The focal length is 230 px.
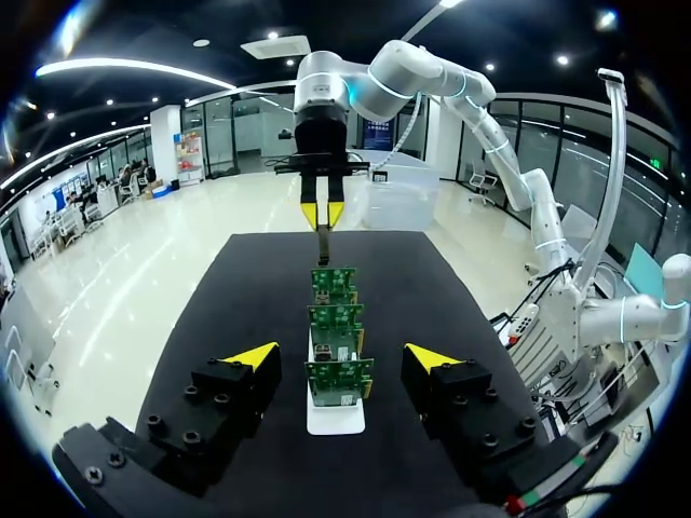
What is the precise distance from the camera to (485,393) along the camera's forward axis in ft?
0.20

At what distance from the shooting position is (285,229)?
8.243 ft

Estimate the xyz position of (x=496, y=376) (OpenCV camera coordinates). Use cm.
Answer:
(27.1, 20.8, 31.3)

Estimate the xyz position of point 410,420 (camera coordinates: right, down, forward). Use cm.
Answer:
(9.2, 23.0, 26.4)

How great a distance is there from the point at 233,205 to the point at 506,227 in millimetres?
4518

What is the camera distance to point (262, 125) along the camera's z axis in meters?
4.51

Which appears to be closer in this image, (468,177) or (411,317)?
(411,317)

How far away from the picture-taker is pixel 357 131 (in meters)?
4.46

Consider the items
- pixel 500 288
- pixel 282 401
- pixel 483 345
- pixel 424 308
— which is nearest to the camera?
pixel 282 401

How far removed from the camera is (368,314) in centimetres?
45.4

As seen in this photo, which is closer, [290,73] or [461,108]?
[461,108]

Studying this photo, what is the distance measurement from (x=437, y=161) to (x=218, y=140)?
550.4cm

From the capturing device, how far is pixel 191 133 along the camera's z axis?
4.08 meters

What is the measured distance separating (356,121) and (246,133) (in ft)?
8.79

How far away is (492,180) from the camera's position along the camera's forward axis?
3.96m

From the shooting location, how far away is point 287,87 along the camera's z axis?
13.677 ft

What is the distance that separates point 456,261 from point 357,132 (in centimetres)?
382.6

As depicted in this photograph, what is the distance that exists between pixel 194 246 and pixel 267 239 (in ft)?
6.79

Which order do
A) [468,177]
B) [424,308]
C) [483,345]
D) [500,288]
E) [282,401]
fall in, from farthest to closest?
[468,177], [500,288], [424,308], [483,345], [282,401]

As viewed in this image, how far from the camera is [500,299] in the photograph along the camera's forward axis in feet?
5.42

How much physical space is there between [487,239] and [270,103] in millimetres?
5373

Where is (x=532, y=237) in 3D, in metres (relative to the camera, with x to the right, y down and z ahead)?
(0.650, -0.087, 0.601)

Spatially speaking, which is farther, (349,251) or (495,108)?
(495,108)
